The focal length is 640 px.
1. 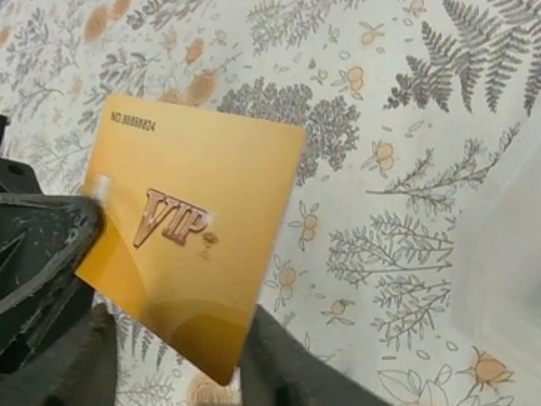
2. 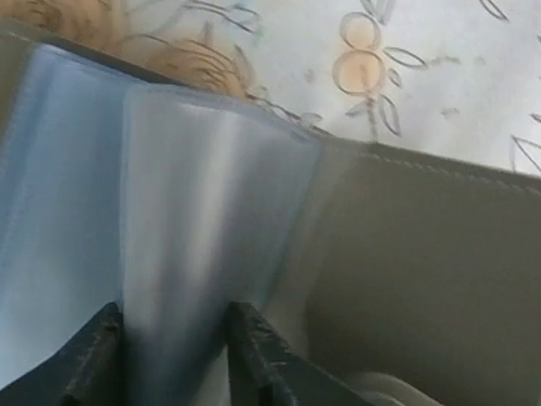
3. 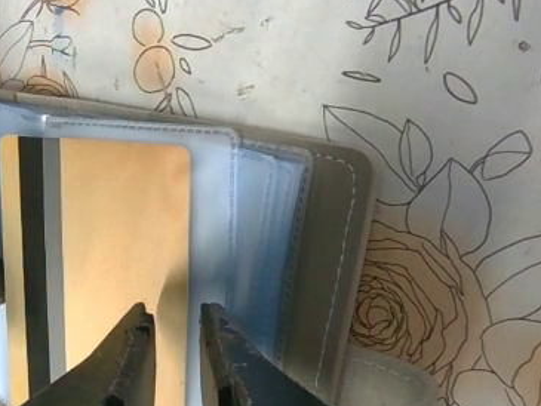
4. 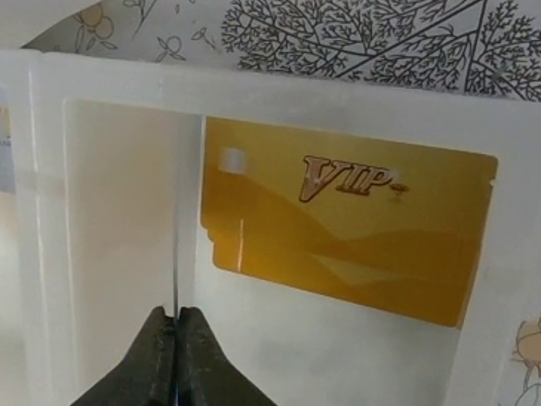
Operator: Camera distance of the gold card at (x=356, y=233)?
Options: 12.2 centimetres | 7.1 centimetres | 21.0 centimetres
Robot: 21.0 centimetres
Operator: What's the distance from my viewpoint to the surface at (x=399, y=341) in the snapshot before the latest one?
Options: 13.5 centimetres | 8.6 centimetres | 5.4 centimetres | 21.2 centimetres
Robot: 13.5 centimetres
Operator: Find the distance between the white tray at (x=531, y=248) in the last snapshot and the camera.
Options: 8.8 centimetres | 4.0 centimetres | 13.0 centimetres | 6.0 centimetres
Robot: 13.0 centimetres
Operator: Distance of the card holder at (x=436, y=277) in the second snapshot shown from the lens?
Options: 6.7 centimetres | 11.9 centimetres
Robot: 11.9 centimetres
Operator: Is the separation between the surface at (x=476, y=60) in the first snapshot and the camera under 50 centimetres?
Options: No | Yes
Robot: Yes
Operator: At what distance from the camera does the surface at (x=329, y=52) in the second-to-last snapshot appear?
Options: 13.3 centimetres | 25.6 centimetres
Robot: 13.3 centimetres
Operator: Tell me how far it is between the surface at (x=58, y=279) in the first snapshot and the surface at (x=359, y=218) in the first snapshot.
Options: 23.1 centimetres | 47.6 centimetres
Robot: 23.1 centimetres
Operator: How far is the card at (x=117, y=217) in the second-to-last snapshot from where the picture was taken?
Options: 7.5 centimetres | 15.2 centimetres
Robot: 15.2 centimetres
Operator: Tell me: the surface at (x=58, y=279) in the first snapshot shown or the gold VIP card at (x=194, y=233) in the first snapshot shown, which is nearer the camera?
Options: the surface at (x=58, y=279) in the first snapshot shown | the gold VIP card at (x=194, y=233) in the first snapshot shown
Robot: the gold VIP card at (x=194, y=233) in the first snapshot shown
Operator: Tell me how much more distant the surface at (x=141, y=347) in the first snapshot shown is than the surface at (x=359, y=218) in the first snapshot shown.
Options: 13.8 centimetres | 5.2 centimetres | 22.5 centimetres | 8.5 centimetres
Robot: 8.5 centimetres
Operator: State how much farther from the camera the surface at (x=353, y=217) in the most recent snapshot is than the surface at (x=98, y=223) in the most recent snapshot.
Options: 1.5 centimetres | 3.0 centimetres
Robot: 3.0 centimetres
